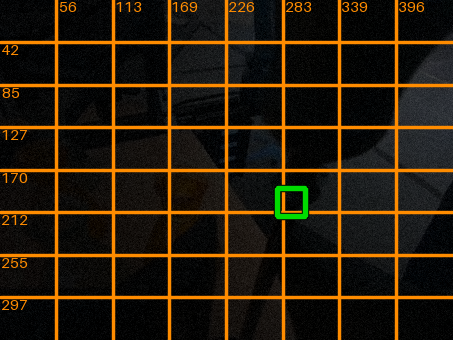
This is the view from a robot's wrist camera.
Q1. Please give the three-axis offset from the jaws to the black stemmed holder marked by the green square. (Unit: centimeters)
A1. Go 0.8 centimetres to the right, 2.4 centimetres up and 2.9 centimetres back.

